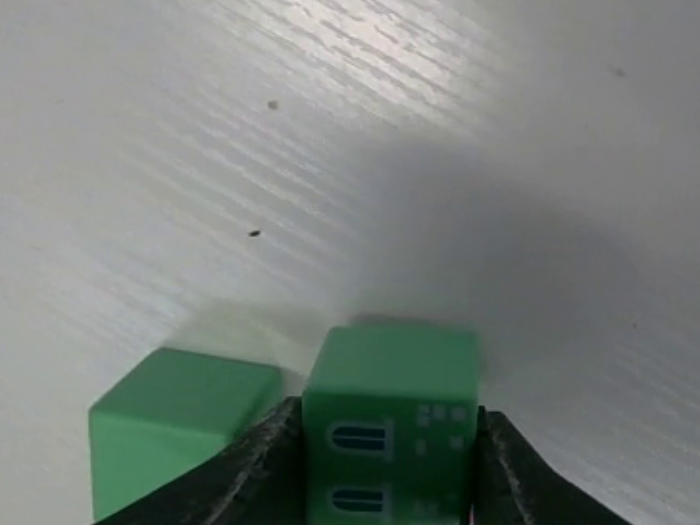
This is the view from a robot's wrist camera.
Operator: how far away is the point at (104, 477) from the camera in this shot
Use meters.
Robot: approximately 0.15 m
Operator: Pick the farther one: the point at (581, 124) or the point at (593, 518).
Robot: the point at (581, 124)
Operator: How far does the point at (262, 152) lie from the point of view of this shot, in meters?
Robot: approximately 0.15 m
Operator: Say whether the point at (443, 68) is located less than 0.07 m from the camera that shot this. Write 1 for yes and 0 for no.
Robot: 0
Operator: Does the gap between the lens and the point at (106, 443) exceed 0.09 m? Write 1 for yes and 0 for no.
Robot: 1
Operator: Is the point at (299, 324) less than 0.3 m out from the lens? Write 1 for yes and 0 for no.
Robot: 1
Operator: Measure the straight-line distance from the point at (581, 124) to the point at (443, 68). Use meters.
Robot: approximately 0.03 m
